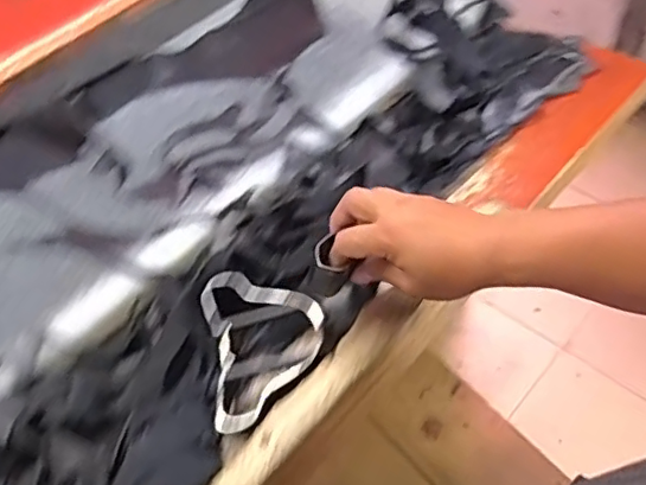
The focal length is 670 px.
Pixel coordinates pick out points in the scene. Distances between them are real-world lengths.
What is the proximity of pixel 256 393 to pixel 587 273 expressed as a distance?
0.908 feet

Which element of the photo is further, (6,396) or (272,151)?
(272,151)

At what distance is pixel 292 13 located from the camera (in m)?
0.873

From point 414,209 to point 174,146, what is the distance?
0.338 metres

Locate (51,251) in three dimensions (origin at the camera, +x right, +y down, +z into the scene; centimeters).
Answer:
(-25.5, 0.9, 65.6)

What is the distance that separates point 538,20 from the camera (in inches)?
90.05

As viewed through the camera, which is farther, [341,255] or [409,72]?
[409,72]

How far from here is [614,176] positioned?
203.3 cm

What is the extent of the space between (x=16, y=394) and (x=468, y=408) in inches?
42.52

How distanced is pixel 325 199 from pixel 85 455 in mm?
297

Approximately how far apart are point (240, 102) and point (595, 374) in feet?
3.966

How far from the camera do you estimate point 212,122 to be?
0.735 metres

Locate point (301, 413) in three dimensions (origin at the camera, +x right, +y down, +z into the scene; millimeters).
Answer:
(-16, 128, 509)

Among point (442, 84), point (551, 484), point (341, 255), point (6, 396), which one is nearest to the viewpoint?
point (341, 255)

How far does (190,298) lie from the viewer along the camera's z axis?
1.908 feet

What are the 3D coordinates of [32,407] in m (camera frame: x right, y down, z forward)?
(-0.229, 0.131, 0.554)

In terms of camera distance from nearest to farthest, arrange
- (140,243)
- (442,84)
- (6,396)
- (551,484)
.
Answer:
(6,396)
(140,243)
(442,84)
(551,484)

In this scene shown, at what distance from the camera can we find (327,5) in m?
0.868

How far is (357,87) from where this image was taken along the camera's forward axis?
76.6 cm

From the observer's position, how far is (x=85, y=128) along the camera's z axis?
74.0 centimetres

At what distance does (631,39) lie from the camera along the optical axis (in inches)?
86.04

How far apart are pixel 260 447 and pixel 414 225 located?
0.635ft
